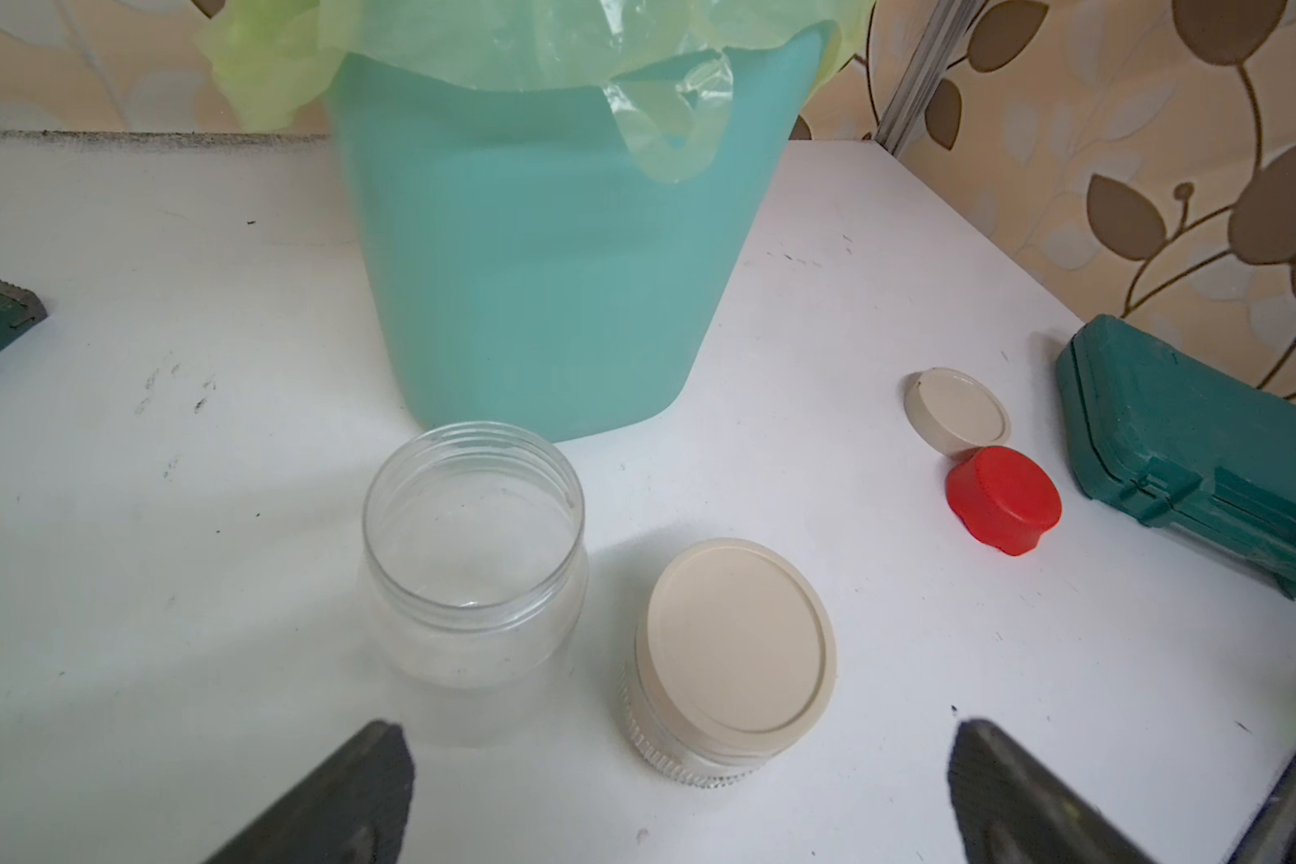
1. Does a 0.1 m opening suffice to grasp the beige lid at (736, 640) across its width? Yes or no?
yes
